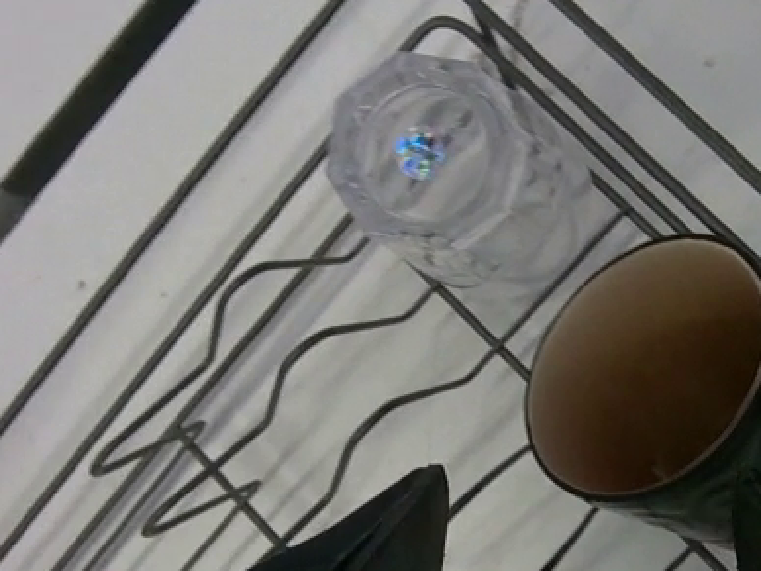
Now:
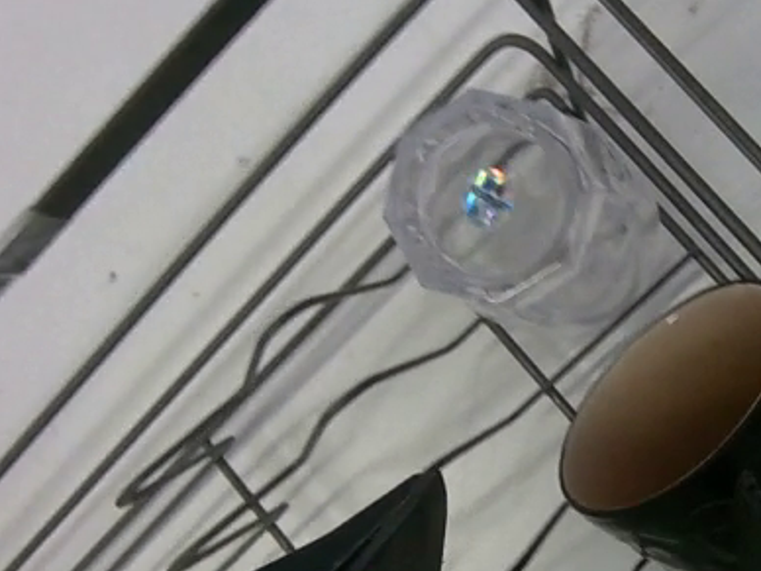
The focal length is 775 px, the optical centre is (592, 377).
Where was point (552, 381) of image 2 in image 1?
[502, 341]
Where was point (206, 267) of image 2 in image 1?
[169, 262]
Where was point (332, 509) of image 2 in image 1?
[301, 486]
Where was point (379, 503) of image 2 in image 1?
on the gripper
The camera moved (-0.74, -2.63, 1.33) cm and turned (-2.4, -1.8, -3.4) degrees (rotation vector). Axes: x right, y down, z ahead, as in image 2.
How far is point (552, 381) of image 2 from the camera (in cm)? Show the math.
In image 1: (502, 341)
Lens distortion: small
Without the rotation = (502, 341) rotated by (2.4, 1.8, 3.4) degrees = (530, 304)
Parallax in y = 304 - 381 = -77 px
Pixels from centre = 304 - 377 = -73 px
Depth = (focal length · move down - pixels from centre · move ahead) / parallax = (775 · (-2.63) - (-73) · 1.33) / (-77) = (-2038.25 - (-97.09)) / (-77) = -1941.16 / (-77) = 25.2 cm
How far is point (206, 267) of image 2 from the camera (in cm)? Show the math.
In image 1: (169, 262)
Lens distortion: small
Without the rotation = (169, 262) rotated by (2.4, 1.8, 3.4) degrees = (205, 207)
Parallax in y = 207 - 267 = -60 px
Pixels from centre = 207 - 377 = -170 px
Depth = (focal length · move down - pixels from centre · move ahead) / parallax = (775 · (-2.63) - (-170) · 1.33) / (-60) = (-2038.25 - (-226.1)) / (-60) = -1812.15 / (-60) = 30.2 cm
